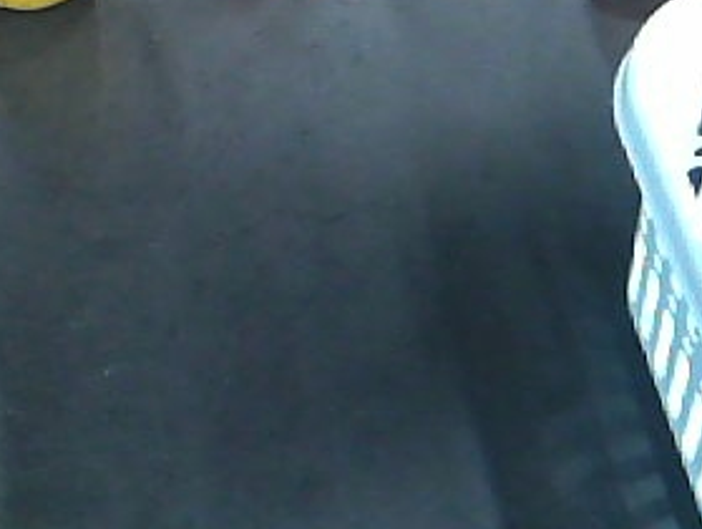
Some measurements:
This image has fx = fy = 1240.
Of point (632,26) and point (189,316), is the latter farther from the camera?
no
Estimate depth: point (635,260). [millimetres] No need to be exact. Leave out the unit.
481
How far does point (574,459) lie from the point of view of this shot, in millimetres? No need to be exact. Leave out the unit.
485
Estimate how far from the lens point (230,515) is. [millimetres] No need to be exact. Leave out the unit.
476
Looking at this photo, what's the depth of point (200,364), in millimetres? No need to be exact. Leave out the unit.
508
